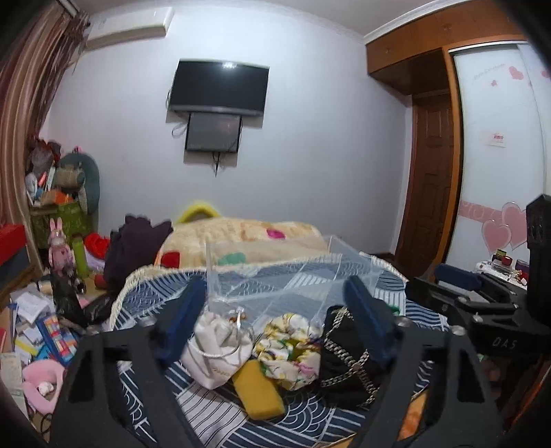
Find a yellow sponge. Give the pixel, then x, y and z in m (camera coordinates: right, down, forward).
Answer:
[258, 389], at (-0.016, 0.156, 0.154)

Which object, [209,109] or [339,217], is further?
[339,217]

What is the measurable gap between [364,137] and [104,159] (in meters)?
2.365

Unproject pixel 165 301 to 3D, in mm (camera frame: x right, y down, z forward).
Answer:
(-184, 130, 302)

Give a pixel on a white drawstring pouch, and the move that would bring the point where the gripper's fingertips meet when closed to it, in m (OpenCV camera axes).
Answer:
(215, 355), offset (-0.057, 0.090, 0.036)

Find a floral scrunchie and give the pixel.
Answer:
(293,345)

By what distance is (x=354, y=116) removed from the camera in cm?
177.8

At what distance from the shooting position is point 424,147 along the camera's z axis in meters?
1.828

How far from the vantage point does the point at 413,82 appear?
1.523 metres

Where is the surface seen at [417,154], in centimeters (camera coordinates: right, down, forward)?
(162.2, -78.7, 193.9)

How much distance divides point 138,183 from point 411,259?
2.784 m

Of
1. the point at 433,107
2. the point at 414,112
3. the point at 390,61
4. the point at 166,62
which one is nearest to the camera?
the point at 166,62

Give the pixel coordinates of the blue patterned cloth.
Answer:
[214,407]

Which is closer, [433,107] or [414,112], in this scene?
[433,107]

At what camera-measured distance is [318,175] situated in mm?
1824

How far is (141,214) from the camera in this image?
1.440 meters

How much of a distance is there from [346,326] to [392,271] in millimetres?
291

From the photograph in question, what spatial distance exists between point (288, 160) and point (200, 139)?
727 mm

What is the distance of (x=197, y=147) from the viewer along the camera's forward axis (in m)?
1.391

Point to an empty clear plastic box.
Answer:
(286, 272)

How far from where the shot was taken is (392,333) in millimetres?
69

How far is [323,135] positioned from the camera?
5.698 feet
